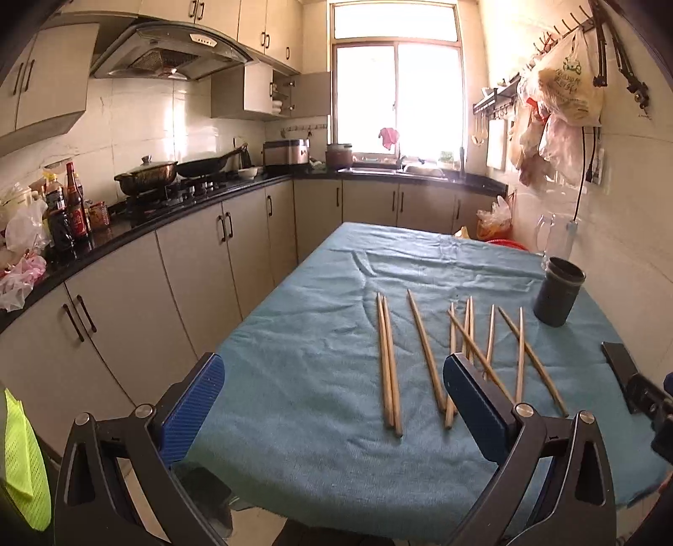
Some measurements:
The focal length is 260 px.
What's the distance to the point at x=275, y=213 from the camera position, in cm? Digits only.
156.3
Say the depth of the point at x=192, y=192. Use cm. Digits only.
102.5
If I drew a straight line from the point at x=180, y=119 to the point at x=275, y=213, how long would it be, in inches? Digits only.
36.3
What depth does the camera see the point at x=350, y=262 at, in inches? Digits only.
20.9
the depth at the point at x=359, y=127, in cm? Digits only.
196.2
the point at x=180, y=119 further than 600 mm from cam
yes
